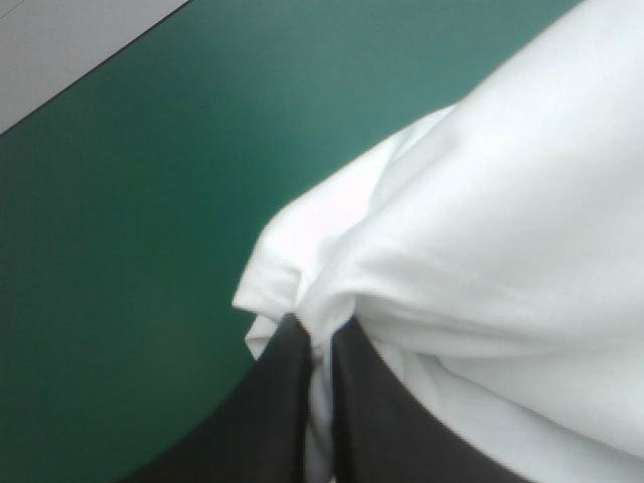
the point at column 84, row 165 range from camera ... 241mm
the point at column 509, row 21 distance from viewpoint ... 189mm
the point at column 137, row 208 camera range ... 220mm
the point at column 56, row 376 camera range ... 202mm
range the point at column 84, row 165 to the point at column 509, row 21 ... 198mm
dist the point at column 325, row 436 to the point at column 22, row 166 ... 229mm
farther of the point at column 22, row 166 and the point at column 325, row 436 ... the point at column 22, row 166
